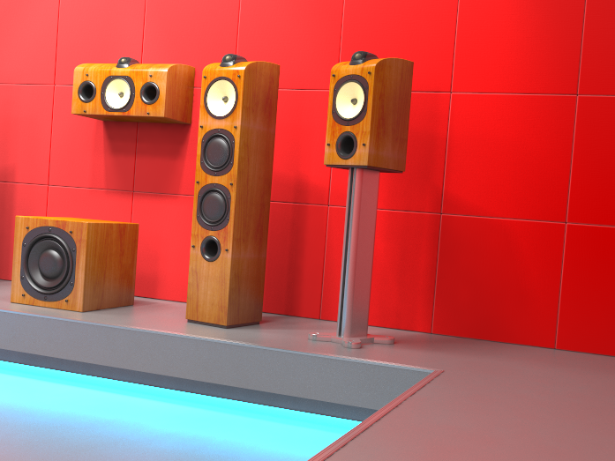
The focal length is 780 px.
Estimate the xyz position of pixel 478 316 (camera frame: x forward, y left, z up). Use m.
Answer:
(3.15, -0.70, -0.35)

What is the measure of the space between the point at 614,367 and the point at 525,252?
58 centimetres

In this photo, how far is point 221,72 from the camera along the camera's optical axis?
3013 millimetres

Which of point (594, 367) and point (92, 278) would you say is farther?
point (92, 278)

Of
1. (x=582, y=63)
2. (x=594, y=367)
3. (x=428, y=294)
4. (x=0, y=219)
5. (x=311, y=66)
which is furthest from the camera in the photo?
(x=0, y=219)

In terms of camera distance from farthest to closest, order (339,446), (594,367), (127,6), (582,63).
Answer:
1. (127,6)
2. (582,63)
3. (594,367)
4. (339,446)

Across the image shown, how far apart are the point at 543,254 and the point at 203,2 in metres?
1.91

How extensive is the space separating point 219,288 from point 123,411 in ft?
1.93

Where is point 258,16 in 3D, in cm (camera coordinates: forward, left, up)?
(354, 22, 96)

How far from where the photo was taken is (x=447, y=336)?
3189 mm

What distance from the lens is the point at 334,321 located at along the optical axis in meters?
3.39

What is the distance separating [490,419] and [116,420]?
4.13ft

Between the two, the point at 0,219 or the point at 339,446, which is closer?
the point at 339,446

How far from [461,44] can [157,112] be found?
4.37 ft

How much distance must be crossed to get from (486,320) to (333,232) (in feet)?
2.48

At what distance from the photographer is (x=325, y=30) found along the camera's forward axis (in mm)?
3415

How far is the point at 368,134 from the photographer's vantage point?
2.73 meters

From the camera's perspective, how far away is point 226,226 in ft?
9.80

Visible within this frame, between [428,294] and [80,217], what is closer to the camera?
[428,294]

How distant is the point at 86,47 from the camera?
3893 mm

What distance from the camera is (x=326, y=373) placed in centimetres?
256

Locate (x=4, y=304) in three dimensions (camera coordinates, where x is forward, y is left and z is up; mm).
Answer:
(3218, 1221, -301)

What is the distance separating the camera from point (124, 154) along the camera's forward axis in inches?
150
